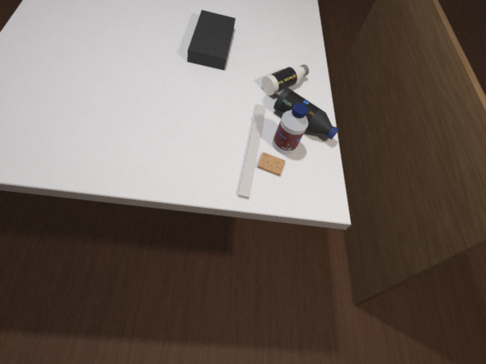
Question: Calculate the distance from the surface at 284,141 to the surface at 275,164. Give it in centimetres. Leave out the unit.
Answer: 5.4

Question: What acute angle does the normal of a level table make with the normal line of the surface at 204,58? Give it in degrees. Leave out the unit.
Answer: 89

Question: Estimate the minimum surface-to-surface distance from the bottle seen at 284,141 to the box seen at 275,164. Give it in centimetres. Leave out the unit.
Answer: 2.1

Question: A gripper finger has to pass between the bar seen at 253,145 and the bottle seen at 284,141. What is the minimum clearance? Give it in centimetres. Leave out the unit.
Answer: 3.1

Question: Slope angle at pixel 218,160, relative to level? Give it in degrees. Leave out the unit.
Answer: 0

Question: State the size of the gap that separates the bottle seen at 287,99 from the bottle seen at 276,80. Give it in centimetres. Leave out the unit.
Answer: 2.2

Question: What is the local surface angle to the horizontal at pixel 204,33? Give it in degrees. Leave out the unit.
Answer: 0

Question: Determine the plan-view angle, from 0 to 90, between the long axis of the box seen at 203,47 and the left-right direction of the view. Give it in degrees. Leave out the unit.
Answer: 83

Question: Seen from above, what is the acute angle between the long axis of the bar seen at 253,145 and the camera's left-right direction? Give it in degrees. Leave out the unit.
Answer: 80

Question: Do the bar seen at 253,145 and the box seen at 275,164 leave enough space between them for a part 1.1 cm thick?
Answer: No.

